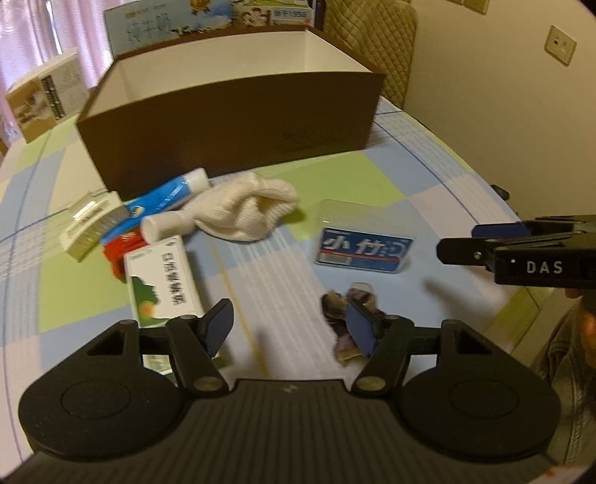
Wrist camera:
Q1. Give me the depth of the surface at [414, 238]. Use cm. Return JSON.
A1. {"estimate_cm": 21}

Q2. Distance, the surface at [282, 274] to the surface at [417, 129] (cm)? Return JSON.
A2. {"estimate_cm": 35}

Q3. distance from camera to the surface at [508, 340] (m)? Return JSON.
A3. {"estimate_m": 0.21}

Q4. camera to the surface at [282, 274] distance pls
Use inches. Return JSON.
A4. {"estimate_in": 10}

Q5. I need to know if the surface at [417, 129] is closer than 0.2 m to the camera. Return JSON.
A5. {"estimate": false}

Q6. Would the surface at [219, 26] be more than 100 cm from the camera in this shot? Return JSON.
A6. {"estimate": false}

